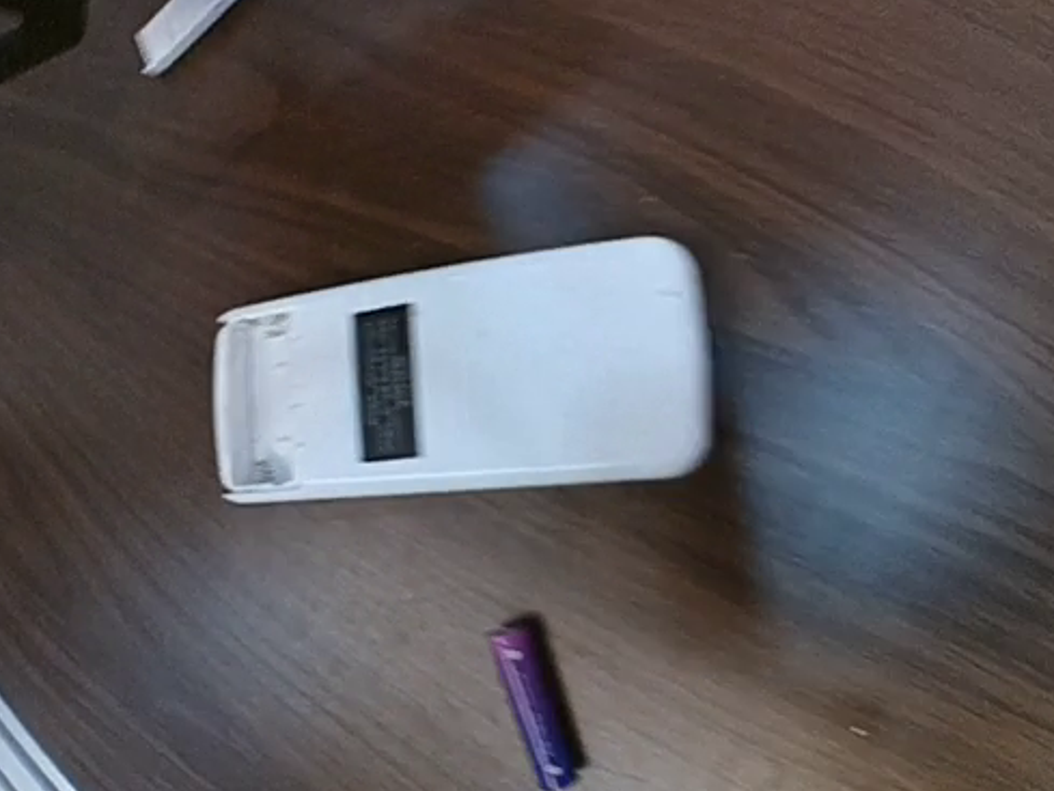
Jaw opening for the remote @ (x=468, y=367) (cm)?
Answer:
That'd be about 5.2 centimetres.
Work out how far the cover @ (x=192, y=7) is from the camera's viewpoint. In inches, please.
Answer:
Looks like 8.1 inches.
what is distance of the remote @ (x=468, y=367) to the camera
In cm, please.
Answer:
It's 16.4 centimetres away.
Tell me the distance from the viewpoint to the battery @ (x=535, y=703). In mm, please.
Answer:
The depth is 171 millimetres.
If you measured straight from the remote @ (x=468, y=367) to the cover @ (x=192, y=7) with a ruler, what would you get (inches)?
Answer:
7.7 inches or so.
